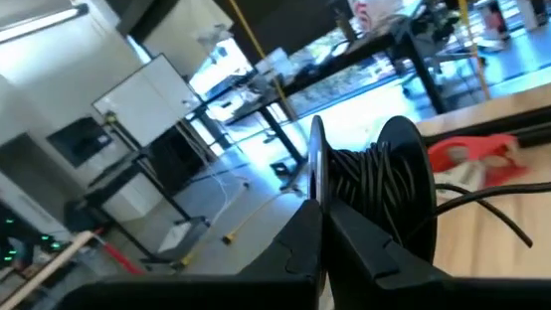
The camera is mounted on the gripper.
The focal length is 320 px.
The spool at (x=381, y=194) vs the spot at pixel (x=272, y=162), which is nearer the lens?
The spool at (x=381, y=194) is nearer the lens.

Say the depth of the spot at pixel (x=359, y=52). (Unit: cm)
I'd estimate 174.5 centimeters.

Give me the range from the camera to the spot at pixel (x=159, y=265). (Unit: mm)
I'd estimate 2996 millimeters.

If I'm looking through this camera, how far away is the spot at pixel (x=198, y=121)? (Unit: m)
The depth is 4.592 meters.

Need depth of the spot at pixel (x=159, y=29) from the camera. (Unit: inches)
It's about 159.8 inches away.

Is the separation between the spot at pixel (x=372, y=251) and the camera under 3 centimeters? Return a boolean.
false

